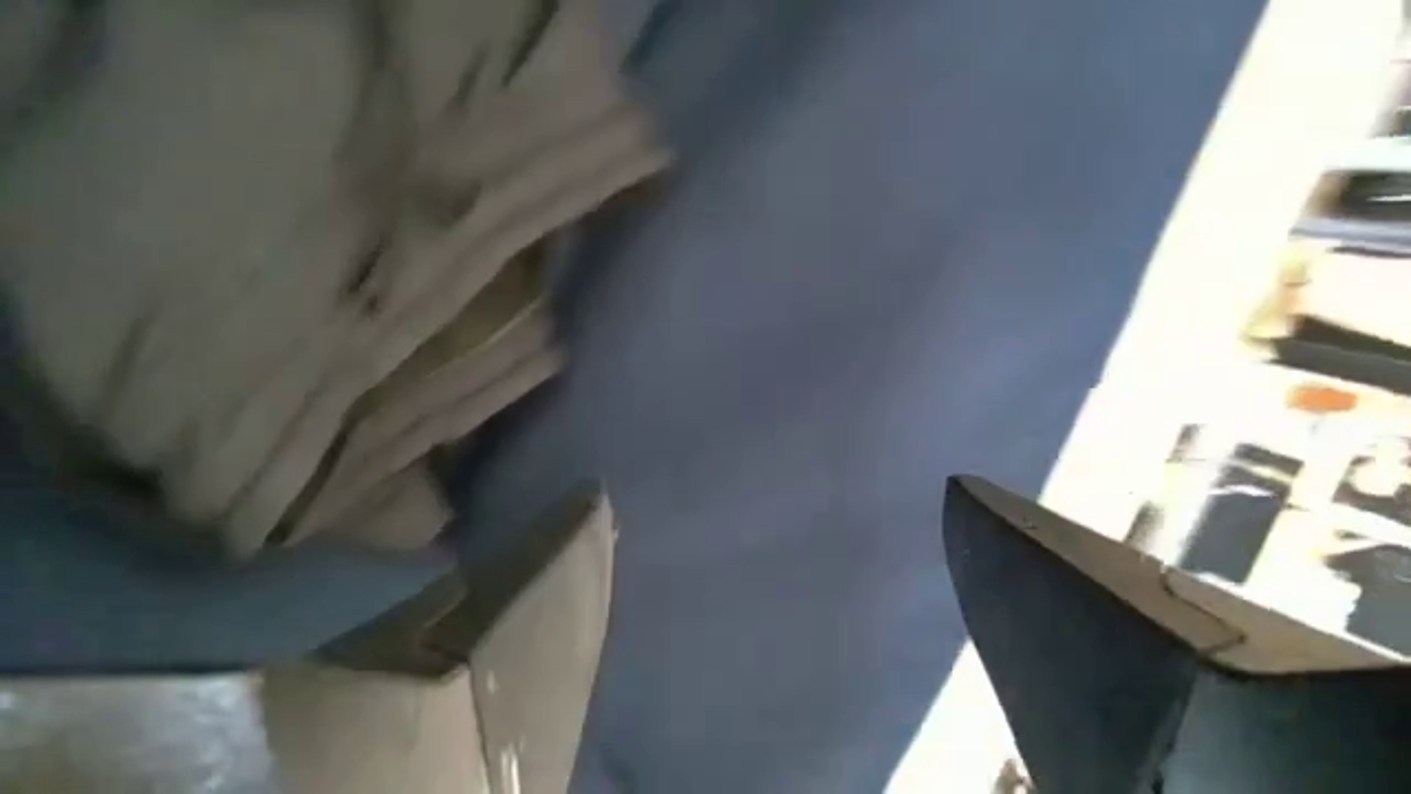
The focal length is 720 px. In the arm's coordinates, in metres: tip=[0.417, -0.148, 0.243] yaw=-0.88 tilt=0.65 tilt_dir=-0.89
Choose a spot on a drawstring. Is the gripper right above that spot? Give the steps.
Drawstring: pixel (289, 287)
Going straight down, the gripper lands at: (434, 311)
Error right in the image ≈ -0.040 m
Error up in the image ≈ 0.013 m
Image right, in the arm's axes = (cos(yaw), sin(yaw)) = (cos(-0.88), sin(-0.88)) = (0.637, -0.771)
Image up, in the arm's axes = (-sin(yaw), cos(yaw)) = (0.771, 0.637)
Move = error right · image right + error up · image up = -0.040 · (0.637, -0.771) + 0.013 · (0.771, 0.637) = (-0.015, 0.039) m
Target = tip + move = (0.417, -0.148) + (-0.015, 0.039) = (0.402, -0.109) m
Distance to move = √((-0.015)² + 0.039²) = 0.042 m
Lined up (within 0.02 m)? 0.042 ≥ 0.02, so no
